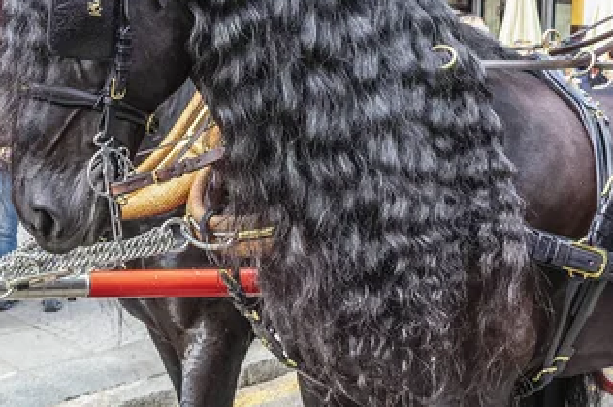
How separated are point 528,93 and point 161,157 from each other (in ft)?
3.13

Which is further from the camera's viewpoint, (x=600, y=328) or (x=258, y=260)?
(x=600, y=328)

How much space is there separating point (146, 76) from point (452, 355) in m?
0.90

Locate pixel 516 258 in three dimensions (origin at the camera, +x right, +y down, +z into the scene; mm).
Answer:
(445, 115, 1956)

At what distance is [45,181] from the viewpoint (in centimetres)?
168

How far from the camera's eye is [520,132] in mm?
2150

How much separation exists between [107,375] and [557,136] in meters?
3.55

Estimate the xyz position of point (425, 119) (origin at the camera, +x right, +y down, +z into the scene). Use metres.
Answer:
(0.25, -0.18, 1.87)

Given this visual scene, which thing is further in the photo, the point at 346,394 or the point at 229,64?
the point at 346,394

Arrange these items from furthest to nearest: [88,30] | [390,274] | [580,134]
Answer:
1. [580,134]
2. [390,274]
3. [88,30]

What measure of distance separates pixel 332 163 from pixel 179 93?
2.91 feet

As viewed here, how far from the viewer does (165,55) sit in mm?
1698

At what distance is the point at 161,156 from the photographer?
2236mm

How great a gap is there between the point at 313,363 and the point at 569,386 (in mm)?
1867

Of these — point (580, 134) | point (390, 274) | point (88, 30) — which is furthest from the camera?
point (580, 134)

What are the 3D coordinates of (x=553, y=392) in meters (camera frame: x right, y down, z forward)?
(1.00, 0.77, 3.80)

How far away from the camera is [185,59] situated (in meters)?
1.75

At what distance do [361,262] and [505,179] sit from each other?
0.39 metres

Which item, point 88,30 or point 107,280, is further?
point 107,280

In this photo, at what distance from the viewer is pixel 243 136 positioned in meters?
1.75

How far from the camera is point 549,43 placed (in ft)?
10.1

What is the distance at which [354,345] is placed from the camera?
1.92 m

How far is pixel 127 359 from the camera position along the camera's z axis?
5.33 m
